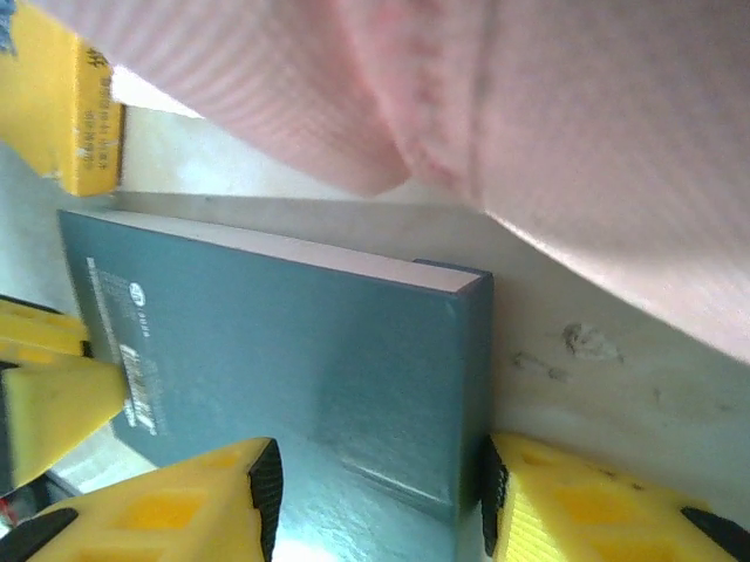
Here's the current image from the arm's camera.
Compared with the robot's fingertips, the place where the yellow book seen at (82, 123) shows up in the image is higher.
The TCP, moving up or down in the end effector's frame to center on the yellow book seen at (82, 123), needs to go 2.3 in up.
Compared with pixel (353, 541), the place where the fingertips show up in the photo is higher.
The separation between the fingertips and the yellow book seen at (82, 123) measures 4.6 in.
